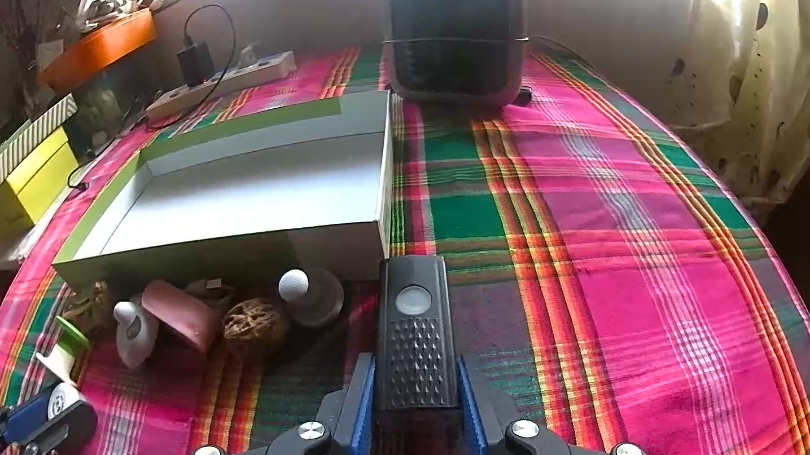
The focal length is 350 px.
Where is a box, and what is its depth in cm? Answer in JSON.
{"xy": [244, 199], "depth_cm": 21.0}
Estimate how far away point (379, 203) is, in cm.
14.1
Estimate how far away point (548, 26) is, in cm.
44.2
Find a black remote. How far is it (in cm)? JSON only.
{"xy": [416, 357], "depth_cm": 11.1}
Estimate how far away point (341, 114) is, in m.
0.234
